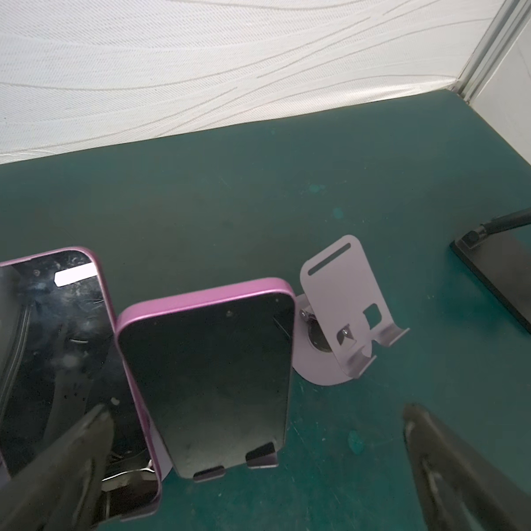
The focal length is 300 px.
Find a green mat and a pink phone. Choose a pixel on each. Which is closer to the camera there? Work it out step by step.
Green mat: at (434, 390), depth: about 26.2 cm
Pink phone: at (204, 382), depth: about 13.6 cm
Depths: 13.6 < 26.2
Answer: pink phone
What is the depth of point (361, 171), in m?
0.392
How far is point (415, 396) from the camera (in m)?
0.260
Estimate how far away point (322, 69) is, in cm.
41.8
